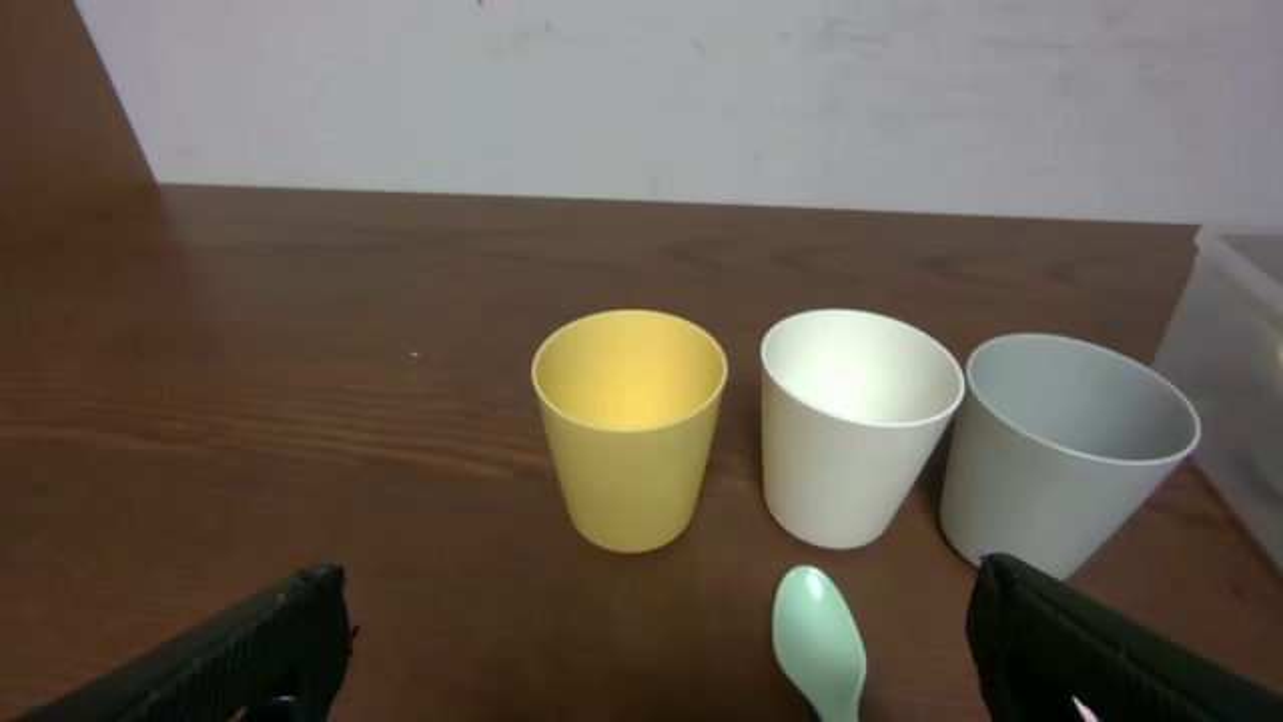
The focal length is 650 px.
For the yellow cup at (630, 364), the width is 6.6 cm.
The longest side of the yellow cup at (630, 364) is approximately 10.1 cm.
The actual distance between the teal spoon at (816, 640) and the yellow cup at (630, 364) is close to 13.5 cm.
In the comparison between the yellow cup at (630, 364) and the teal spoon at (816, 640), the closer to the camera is the teal spoon.
